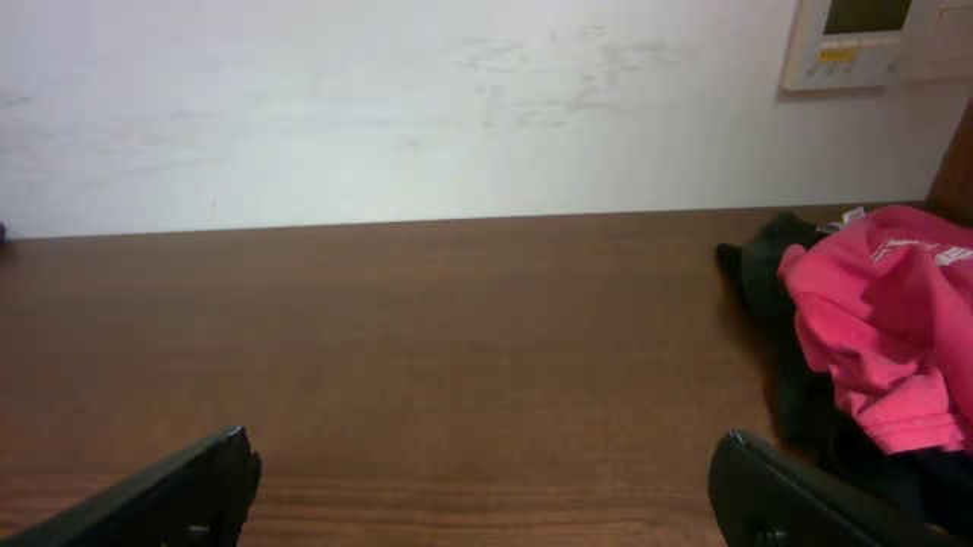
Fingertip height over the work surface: 7 inches
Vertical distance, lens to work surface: 10 inches
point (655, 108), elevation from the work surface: 5 inches
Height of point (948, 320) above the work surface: 3 inches
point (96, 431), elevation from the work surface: 0 inches
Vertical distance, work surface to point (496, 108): 5 inches
